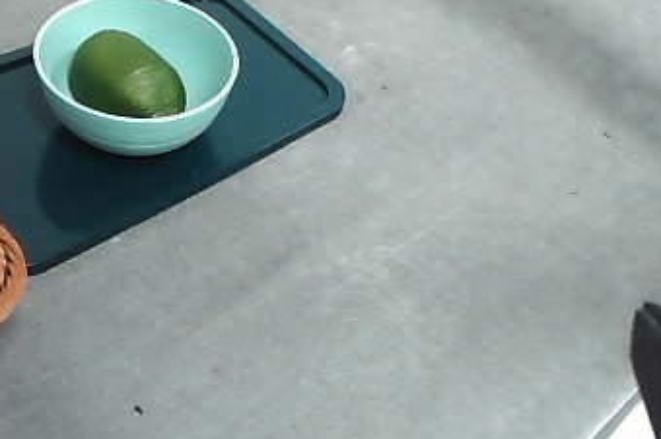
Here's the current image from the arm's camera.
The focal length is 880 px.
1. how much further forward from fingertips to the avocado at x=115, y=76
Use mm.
About 404 millimeters
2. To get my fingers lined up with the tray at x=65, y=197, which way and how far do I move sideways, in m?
0.145 meters to the left
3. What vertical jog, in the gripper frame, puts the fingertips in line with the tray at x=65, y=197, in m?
0.152 meters down
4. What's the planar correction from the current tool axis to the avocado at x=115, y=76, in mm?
119 millimeters to the left and 90 millimeters down
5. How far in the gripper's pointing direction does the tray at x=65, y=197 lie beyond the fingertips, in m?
About 0.365 meters
